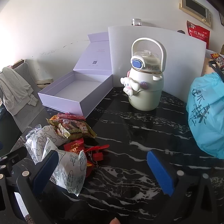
distance from camera to pixel (146, 105):
28 centimetres
spatial distance the white cartoon-dog bottle at (145, 82) to the black marble table at (138, 138):
13 centimetres
distance between pixel (128, 37) and pixel (122, 47):
5 centimetres
lens-to-white cartoon-dog bottle at (145, 82) distance:
23 centimetres
the black marble table at (138, 138) observed depth:
23 centimetres
pixel (128, 37) distance to camera:
30 centimetres
